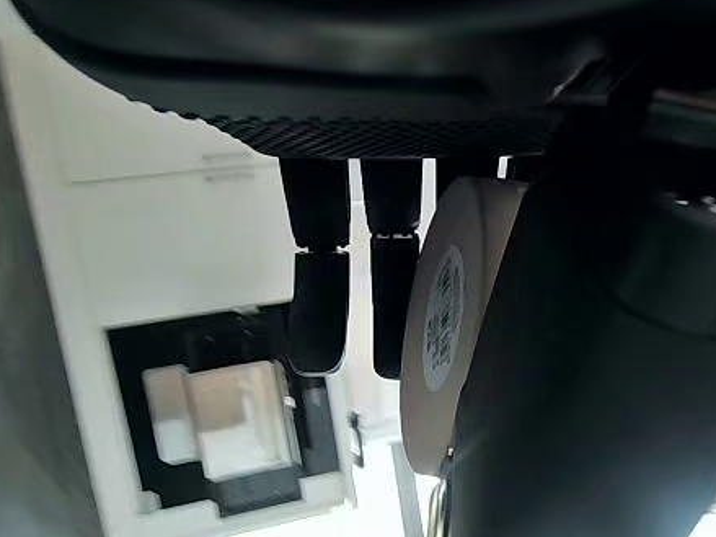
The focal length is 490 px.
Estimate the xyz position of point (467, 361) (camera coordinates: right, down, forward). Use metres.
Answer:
(0.020, 0.017, 0.090)

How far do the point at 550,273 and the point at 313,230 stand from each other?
0.105 m

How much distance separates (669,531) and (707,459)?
1.2cm

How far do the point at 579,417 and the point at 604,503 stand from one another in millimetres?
13

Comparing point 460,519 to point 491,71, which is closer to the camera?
point 491,71

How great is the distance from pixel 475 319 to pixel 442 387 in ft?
0.068

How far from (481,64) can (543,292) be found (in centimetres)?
2.8

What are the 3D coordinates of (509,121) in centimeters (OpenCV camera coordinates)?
(2.4, -2.3, 7.6)

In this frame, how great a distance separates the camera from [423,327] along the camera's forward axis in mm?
118

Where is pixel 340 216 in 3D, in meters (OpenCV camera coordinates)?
(-0.005, -0.016, 0.154)

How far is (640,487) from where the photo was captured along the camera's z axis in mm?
58

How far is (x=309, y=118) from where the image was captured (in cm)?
7.5

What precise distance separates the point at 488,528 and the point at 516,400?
21 mm

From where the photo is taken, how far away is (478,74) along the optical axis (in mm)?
53

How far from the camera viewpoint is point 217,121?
0.258ft

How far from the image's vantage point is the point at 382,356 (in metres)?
0.159

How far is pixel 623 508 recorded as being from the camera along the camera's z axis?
6.0cm

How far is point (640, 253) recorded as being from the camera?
4.8cm

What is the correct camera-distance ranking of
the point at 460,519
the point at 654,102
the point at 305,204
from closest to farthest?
the point at 654,102 → the point at 460,519 → the point at 305,204

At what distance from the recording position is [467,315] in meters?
0.091

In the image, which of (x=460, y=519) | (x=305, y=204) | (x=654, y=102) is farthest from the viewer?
(x=305, y=204)

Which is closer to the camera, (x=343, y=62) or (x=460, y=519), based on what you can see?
(x=343, y=62)
